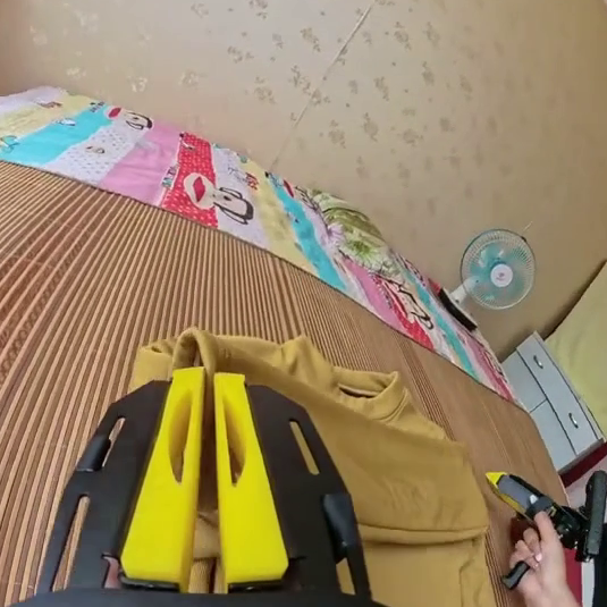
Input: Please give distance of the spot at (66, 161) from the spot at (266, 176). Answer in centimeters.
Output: roughly 78.8 cm
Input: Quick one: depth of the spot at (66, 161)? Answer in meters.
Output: The spot at (66, 161) sits about 0.494 m away.
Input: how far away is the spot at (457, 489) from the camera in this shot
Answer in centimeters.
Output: 38.7 cm, roughly.
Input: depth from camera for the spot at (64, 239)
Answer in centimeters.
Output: The spot at (64, 239) sits about 32.5 cm away.
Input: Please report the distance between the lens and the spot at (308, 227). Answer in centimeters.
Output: It's about 102.2 cm away.
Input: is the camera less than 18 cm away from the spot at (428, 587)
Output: no
